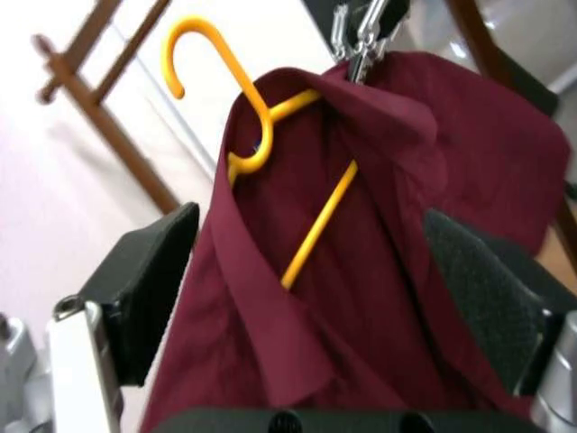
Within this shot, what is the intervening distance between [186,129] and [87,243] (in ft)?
1.736

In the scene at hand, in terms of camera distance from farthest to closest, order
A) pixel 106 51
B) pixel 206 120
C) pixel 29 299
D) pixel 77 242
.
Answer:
pixel 206 120, pixel 106 51, pixel 77 242, pixel 29 299

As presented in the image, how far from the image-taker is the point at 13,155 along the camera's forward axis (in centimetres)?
62.2

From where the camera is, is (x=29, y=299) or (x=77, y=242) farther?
(x=77, y=242)

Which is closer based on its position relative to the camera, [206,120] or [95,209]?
[95,209]

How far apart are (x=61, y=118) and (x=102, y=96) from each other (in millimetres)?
182

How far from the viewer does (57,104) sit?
30.01 inches

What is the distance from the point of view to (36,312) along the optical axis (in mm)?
531

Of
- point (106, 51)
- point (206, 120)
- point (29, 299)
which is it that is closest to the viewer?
point (29, 299)

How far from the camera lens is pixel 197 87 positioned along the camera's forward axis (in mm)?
1053

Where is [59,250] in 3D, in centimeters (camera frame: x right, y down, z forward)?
(-48.2, 4.8, 61.0)

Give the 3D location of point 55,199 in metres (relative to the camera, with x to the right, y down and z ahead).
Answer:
(-0.523, -0.034, 0.649)

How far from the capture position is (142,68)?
39.87 inches

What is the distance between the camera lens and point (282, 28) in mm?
976

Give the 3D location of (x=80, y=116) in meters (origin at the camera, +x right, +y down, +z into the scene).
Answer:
(-0.574, -0.216, 0.800)

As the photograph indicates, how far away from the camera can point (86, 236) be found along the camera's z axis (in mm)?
667

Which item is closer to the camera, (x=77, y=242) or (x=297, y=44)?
(x=77, y=242)

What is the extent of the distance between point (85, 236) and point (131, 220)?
128 millimetres

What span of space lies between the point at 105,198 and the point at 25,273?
0.241m

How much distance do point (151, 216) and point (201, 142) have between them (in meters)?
0.351

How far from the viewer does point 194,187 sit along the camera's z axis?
1056mm

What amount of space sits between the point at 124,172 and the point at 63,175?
166 mm

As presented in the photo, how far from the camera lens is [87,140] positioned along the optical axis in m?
0.787
